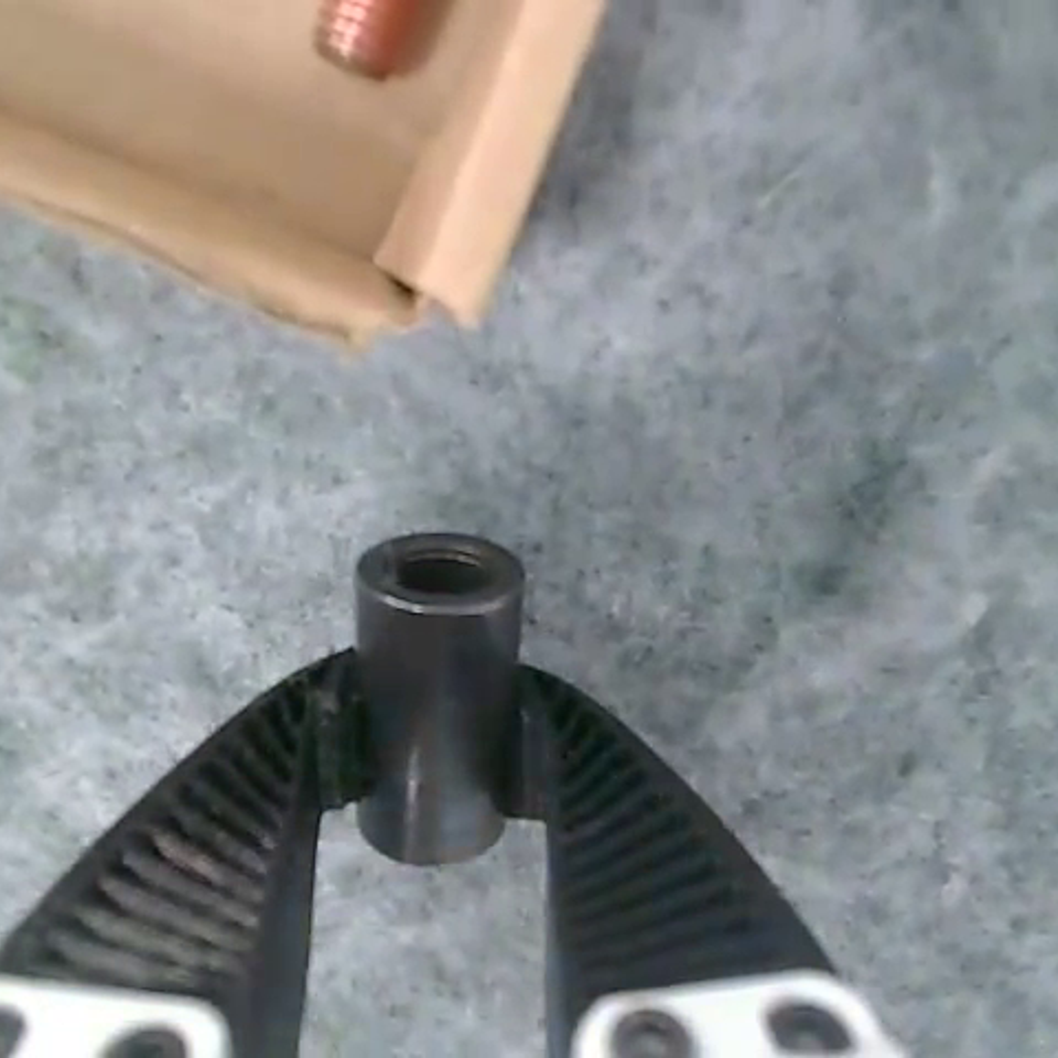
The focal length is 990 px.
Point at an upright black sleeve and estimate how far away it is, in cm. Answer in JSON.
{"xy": [439, 660], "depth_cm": 10.5}
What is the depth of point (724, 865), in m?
0.092
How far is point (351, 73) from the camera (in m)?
0.112
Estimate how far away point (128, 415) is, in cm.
11.9
